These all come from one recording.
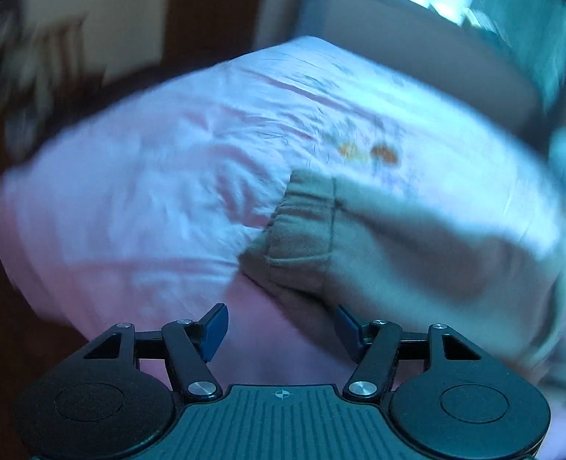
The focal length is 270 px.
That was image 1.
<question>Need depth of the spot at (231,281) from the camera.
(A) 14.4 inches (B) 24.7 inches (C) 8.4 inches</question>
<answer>(C)</answer>
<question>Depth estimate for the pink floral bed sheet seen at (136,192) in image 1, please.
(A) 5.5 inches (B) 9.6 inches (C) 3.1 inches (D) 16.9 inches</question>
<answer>(B)</answer>
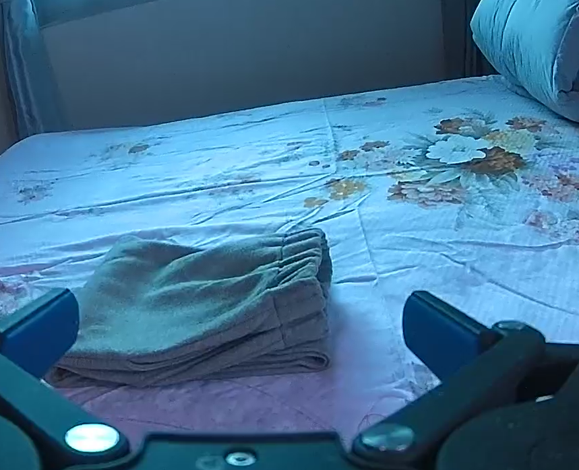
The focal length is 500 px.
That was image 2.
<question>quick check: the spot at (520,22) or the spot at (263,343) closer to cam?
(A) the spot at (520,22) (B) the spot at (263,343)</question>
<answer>(B)</answer>
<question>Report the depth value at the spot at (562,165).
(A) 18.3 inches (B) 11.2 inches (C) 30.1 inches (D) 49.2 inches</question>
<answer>(C)</answer>
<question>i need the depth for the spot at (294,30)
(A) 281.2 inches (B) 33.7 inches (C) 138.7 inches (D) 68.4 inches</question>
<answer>(D)</answer>
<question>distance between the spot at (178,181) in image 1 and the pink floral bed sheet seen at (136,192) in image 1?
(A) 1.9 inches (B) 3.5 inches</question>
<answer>(A)</answer>
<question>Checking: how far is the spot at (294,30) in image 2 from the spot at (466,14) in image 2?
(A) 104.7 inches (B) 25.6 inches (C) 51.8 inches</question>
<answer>(B)</answer>
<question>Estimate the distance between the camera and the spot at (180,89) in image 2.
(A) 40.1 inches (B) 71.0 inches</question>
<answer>(B)</answer>
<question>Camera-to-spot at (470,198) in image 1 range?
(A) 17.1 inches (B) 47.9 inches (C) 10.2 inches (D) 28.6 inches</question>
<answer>(A)</answer>
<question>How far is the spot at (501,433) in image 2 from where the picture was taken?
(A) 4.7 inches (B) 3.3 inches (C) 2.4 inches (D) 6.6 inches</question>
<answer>(C)</answer>
